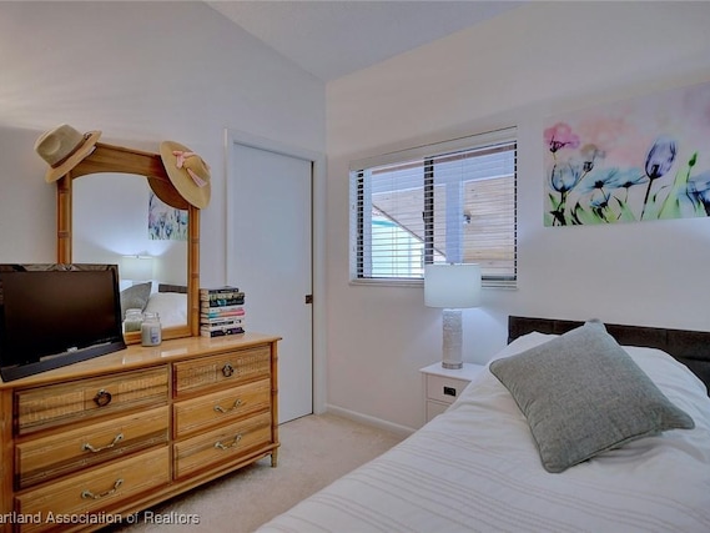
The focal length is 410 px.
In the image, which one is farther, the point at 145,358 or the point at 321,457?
the point at 321,457

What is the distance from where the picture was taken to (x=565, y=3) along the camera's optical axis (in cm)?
219

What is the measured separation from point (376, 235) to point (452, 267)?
99 cm

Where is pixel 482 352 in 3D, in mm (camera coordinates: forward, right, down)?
(2532, 808, 545)

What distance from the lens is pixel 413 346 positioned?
288 centimetres

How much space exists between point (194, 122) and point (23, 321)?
60.7 inches

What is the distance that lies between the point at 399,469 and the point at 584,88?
2.14 metres

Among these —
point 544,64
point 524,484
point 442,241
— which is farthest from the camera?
point 442,241

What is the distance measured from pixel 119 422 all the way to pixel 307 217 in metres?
2.02

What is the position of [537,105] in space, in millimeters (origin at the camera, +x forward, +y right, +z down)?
(2310, 1060, -935)

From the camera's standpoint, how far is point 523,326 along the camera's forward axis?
2.28 m

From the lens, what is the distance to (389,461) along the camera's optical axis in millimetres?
1215

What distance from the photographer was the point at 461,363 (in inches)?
95.7

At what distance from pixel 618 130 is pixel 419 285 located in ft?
4.83

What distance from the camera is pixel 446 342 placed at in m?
2.45

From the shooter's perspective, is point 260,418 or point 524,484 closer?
point 524,484

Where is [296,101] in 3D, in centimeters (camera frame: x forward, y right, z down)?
(325, -46, -131)

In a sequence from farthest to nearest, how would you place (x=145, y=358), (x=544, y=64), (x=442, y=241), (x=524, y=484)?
(x=442, y=241)
(x=544, y=64)
(x=145, y=358)
(x=524, y=484)

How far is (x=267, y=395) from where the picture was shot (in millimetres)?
2427

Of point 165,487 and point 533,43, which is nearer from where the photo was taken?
point 165,487

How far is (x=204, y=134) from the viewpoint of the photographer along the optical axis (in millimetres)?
2719

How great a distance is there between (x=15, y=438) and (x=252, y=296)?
1621 mm

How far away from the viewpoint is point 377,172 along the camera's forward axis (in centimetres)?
318
